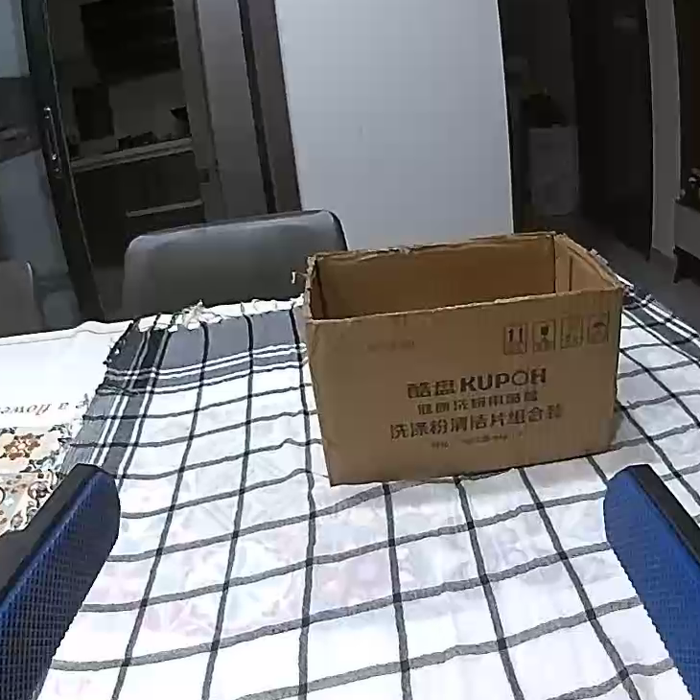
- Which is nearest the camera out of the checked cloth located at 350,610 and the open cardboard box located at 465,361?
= checked cloth
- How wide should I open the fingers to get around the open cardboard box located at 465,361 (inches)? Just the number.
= 8.9
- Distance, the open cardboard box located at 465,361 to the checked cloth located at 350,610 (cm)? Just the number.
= 18.7
